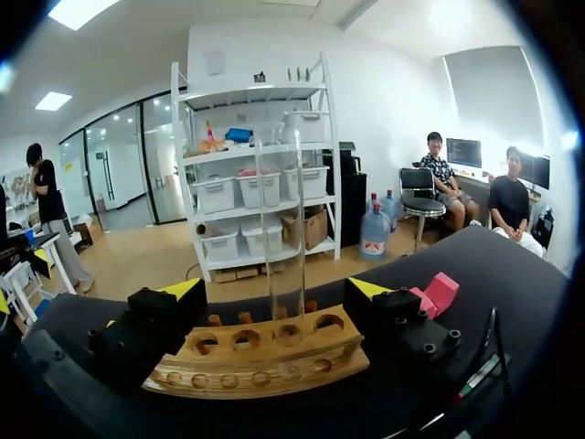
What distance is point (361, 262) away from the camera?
60.89 inches

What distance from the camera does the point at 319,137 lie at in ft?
4.34

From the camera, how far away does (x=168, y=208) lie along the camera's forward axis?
301.2 centimetres

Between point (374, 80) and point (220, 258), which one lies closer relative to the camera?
point (220, 258)

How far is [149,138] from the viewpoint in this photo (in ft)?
8.38

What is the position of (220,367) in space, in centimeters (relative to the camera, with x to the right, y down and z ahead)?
(-3.9, 10.1, 9.2)

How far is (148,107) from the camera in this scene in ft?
7.86

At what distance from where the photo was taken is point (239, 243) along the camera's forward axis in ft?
5.17

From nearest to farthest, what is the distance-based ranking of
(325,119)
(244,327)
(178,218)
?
(244,327), (325,119), (178,218)

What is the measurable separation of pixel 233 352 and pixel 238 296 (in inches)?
53.05

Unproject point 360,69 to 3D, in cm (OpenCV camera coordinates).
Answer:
(87.6, -157.1, 155.7)

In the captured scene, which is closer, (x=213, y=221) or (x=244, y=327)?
(x=244, y=327)

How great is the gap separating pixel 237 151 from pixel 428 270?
123.7cm

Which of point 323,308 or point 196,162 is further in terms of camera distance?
point 196,162

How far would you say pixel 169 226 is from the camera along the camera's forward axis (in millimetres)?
2828

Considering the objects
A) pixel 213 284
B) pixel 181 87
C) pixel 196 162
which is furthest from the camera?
pixel 181 87

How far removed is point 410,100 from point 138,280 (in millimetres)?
3681

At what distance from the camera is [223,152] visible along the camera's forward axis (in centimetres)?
122.0

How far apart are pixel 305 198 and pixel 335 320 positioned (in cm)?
131.6

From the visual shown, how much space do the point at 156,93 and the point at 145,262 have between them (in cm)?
268.4

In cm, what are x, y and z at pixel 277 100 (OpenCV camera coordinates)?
(-3.1, -105.3, 158.8)

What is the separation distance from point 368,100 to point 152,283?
2870 mm

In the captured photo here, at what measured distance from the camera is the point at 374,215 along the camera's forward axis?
147.8 centimetres
